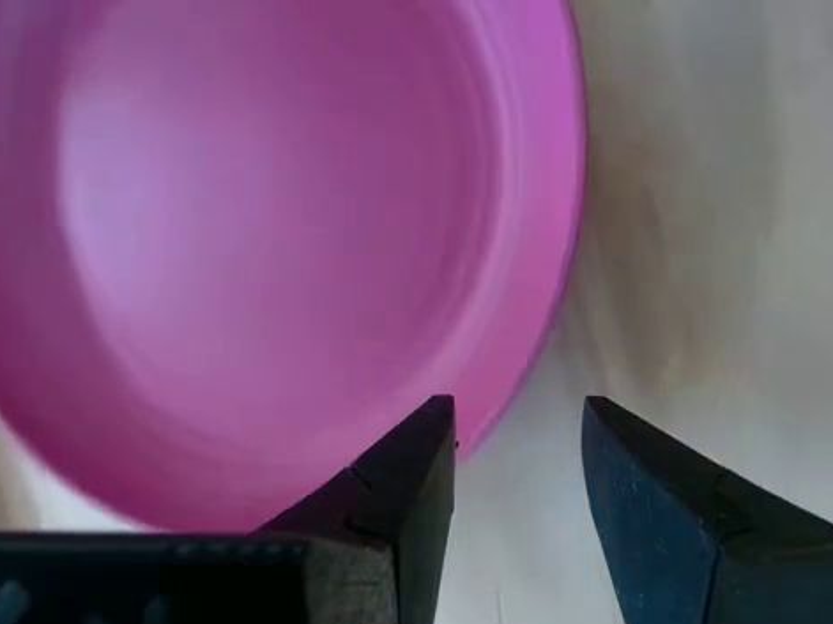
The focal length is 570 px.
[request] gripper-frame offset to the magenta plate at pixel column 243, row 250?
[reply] Left: 0.076 metres, then up: 0.019 metres, then forward: 0.063 metres
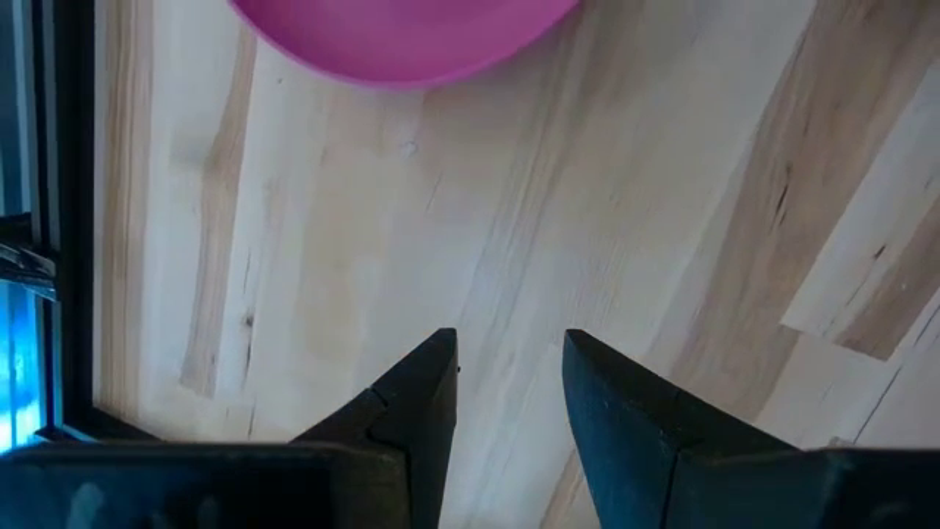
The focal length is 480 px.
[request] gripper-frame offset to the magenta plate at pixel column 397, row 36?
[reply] Left: 0.043 metres, then up: 0.079 metres, then forward: 0.124 metres
